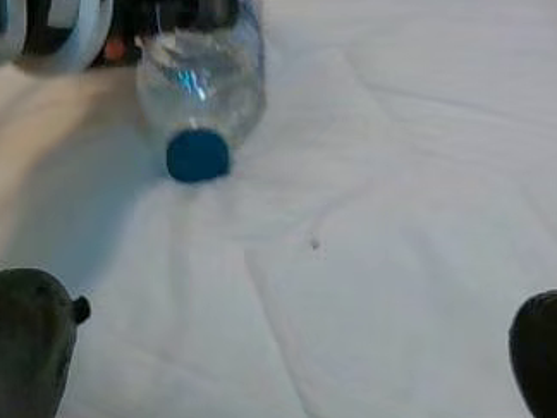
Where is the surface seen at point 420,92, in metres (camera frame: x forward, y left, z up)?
(0.307, -0.060, 0.050)

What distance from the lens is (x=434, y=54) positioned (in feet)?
1.050

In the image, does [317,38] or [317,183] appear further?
[317,38]

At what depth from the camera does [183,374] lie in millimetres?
266

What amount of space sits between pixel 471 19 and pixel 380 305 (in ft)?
0.501

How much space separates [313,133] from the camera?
30.6 centimetres

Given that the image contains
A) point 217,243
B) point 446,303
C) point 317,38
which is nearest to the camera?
point 446,303

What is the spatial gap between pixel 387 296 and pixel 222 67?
12.9cm

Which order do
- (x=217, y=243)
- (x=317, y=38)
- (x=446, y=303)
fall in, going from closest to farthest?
(x=446, y=303) → (x=217, y=243) → (x=317, y=38)

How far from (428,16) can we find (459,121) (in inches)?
2.85

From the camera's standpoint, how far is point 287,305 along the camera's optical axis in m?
0.262

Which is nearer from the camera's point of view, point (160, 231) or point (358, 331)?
point (358, 331)

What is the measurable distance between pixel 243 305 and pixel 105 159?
0.109m

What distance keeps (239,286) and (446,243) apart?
7.9cm

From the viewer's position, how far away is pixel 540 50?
30.5cm

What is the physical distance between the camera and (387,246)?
0.262 meters

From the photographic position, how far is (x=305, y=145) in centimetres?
30.3

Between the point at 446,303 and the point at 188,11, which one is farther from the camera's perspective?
the point at 188,11

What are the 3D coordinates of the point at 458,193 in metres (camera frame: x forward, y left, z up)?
(0.268, -0.067, 0.005)

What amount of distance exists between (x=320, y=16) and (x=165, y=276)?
0.159m

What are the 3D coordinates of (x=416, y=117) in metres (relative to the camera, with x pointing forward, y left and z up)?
(0.298, -0.057, 0.037)

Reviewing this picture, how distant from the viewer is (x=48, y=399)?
9.1cm

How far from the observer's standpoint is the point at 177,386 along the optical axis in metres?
0.267
